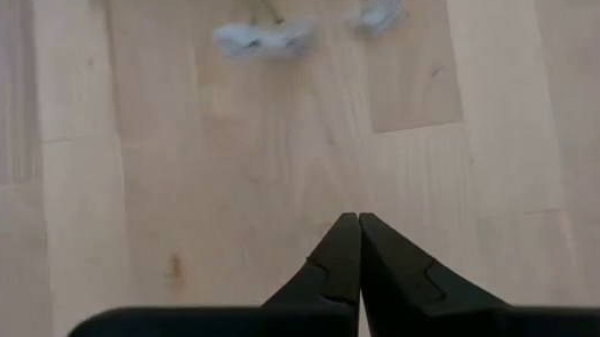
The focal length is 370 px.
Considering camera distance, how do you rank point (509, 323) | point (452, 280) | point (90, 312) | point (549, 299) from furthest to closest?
point (90, 312) → point (549, 299) → point (452, 280) → point (509, 323)

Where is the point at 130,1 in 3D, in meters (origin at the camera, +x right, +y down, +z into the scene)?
(-0.097, -0.096, 0.217)

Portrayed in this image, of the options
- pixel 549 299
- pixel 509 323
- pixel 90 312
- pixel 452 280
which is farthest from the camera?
pixel 90 312

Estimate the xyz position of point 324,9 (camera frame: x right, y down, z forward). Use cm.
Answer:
(1.4, -8.8, 20.3)

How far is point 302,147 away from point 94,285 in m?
0.137

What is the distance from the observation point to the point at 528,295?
0.182 m

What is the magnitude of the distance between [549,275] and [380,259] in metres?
0.157

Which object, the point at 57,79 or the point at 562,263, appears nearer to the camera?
the point at 562,263

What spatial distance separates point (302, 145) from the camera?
0.658ft

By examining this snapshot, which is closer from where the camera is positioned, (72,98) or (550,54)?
(550,54)

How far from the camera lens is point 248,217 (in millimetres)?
202

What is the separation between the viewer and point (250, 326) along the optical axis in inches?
1.38

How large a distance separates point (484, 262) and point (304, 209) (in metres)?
0.097

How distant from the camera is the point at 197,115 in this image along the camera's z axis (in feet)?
0.684

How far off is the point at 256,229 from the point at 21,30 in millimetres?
181

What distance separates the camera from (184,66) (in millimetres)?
211

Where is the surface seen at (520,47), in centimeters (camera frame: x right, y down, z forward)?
(11.8, -6.5, 18.9)

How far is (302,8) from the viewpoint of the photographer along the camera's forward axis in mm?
204

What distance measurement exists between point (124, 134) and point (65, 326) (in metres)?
0.110

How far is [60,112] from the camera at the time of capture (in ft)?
0.716

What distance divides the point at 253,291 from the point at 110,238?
85 mm

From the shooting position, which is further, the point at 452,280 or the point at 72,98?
the point at 72,98

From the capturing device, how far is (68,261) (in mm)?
213
